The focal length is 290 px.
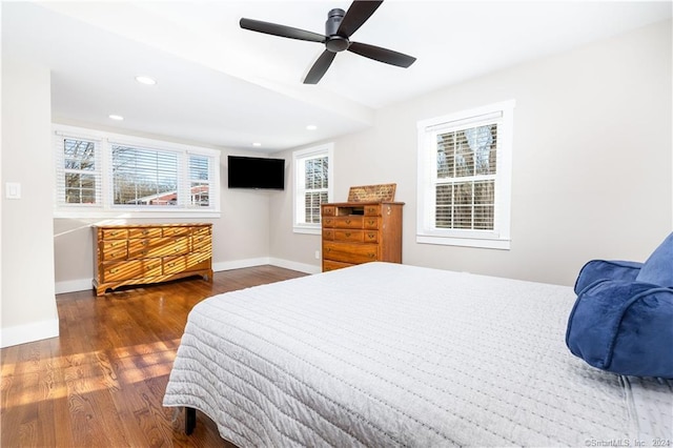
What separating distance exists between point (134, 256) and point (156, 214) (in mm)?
885

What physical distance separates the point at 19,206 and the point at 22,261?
1.42 ft

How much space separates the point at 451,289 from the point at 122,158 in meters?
4.79

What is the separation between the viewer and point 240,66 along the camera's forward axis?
8.83ft

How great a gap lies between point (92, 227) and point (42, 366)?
2.55 m

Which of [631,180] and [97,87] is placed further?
[97,87]

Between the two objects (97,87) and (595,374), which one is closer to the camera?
(595,374)

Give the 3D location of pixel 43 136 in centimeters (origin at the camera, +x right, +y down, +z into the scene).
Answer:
(-239, -72, 237)

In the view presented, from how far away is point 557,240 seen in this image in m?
2.61

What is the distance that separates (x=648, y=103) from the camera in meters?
2.21

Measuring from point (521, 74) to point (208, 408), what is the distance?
3527 millimetres

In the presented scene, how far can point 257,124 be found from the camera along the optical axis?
3.98 meters

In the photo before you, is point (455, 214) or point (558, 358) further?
point (455, 214)

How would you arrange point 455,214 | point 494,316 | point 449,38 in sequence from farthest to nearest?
point 455,214
point 449,38
point 494,316

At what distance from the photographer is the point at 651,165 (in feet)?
7.18

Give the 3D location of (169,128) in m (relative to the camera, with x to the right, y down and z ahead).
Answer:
(-2.40, -1.37, 4.18)

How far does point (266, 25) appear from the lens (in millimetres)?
1884

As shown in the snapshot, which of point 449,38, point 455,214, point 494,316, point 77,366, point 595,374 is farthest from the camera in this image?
point 455,214

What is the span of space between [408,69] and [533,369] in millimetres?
2895

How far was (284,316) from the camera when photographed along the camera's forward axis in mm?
1128

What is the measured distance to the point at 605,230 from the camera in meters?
2.38

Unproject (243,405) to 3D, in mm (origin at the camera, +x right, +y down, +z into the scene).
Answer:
(-314, 612, 982)

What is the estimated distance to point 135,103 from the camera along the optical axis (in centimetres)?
320
